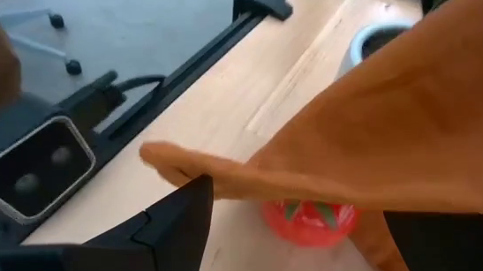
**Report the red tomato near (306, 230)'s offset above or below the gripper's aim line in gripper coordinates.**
down by 0.034 metres

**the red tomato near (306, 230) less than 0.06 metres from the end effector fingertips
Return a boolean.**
true

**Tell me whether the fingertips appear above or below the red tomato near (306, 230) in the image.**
above

